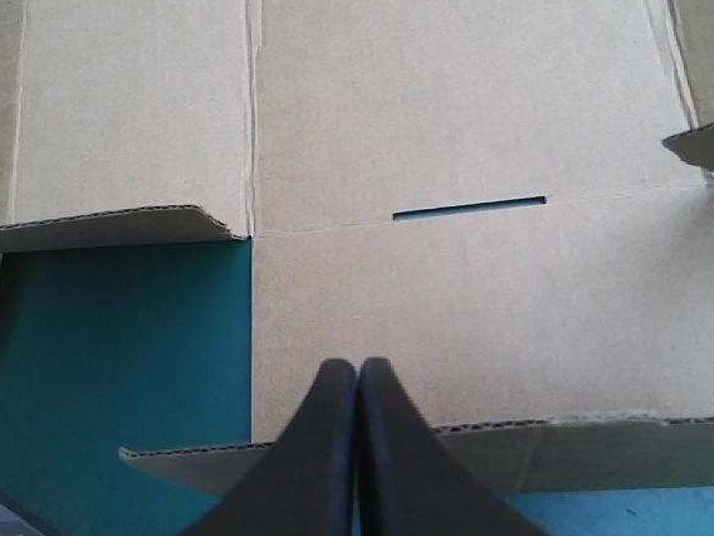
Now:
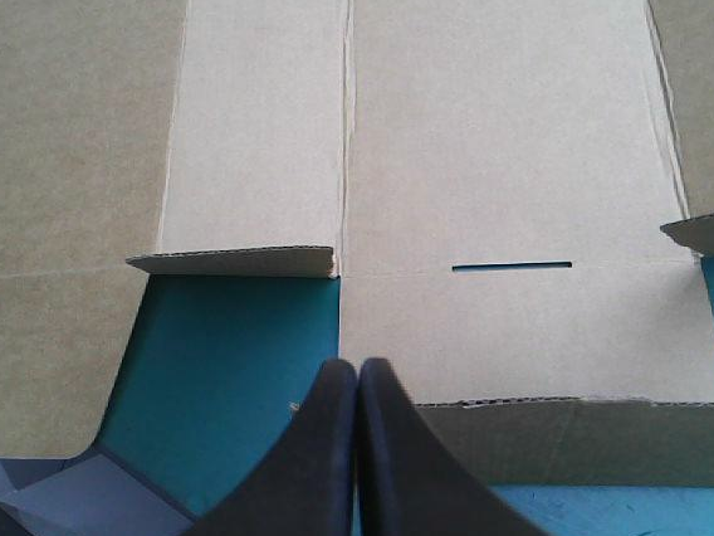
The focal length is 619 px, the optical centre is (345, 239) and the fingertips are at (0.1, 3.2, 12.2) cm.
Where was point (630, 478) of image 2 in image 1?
[631, 484]
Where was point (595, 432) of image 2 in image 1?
[576, 452]
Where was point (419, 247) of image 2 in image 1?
[350, 191]
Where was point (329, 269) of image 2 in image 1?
[225, 231]
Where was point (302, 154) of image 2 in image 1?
[195, 80]
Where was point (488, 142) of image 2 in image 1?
[434, 47]
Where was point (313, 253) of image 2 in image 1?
[192, 214]
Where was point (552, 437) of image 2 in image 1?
[515, 460]
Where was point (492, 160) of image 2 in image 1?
[439, 70]
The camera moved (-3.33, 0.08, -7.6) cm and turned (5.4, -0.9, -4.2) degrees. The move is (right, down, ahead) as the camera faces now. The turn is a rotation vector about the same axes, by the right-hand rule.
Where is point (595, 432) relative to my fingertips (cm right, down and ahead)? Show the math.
In image 1: (576, 452)
Lens distortion: small
With the camera's turn undone = (576, 452) rotated by (-5.4, 0.9, 4.2) degrees = (577, 539)
Parallax in y = 539 − 432 = 107 px
Pixels from centre = 539 − 239 = 300 px
Depth = (focal length × move down − pixels from centre × move ahead) ÷ parallax = (619 × 0.08 − 300 × (-7.6)) ÷ 107 = (49.52 − (-2280)) ÷ 107 = 2329.52 ÷ 107 = 21.8 cm
Right of the camera = (x − centre x) × depth ÷ focal length = (595 − 345) × 21.8 ÷ 619 = 8.8 cm
Down from the camera = (y − centre y) × depth ÷ focal length = (432 − 239) × 21.8 ÷ 619 = 6.8 cm
Offset = (right, down, depth) − fingertips = (8.8, 6.8, 21.8) − (0.1, 3.2, 12.2) = (8.7, 3.6, 9.6) cm
Between the fingers? no
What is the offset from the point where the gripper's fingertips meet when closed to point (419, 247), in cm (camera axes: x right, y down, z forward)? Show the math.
In image 1: (350, 191)
Lens distortion: small
With the camera's turn undone = (350, 191) rotated by (-5.4, 0.9, 4.2) degrees = (361, 250)
Parallax in x = 361 − 419 = -58 px
Pixels from centre = 361 − 345 = 16 px
Depth = (focal length × move right − pixels from centre × move ahead) ÷ parallax = (619 × (-3.33) − 16 × (-7.6)) ÷ (-58) = (-2061.27 − (-121.6)) ÷ (-58) = -1939.67 ÷ (-58) = 33.4 cm
Right of the camera = (x − centre x) × depth ÷ focal length = (419 − 345) × 33.4 ÷ 619 = 4.0 cm
Down from the camera = (y − centre y) × depth ÷ focal length = (247 − 239) × 33.4 ÷ 619 = 0.4 cm
Offset = (right, down, depth) − fingertips = (4.0, 0.4, 33.4) − (0.1, 3.2, 12.2) = (3.9, -2.8, 21.2) cm
Between the fingers? no
